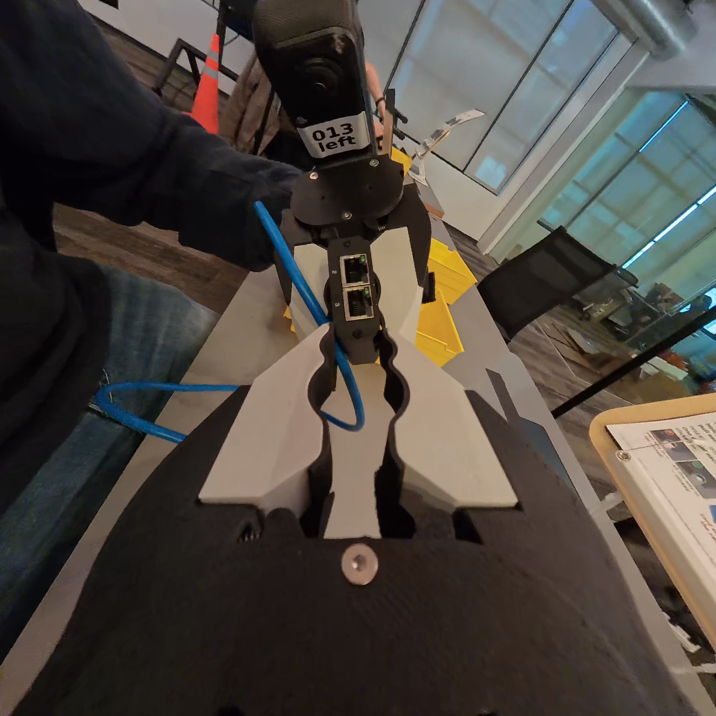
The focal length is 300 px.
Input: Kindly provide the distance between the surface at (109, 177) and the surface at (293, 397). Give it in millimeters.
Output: 368 millimeters
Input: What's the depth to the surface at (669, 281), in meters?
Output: 4.823 meters
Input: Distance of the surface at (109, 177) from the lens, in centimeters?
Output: 30.2 centimeters
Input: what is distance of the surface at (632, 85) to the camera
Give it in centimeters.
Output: 362.8 centimeters
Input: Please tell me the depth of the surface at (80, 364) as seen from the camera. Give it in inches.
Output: 11.2 inches
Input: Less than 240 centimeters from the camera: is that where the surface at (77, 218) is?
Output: yes
